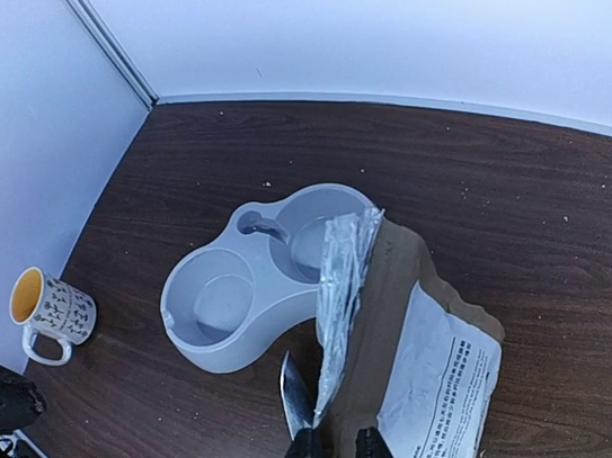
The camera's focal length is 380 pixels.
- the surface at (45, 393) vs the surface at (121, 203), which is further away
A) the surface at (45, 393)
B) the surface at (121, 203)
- B
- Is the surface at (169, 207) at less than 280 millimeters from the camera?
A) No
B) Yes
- A
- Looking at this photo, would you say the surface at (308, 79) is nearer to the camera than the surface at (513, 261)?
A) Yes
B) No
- B
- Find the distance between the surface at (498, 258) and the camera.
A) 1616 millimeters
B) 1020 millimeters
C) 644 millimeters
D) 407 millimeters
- D
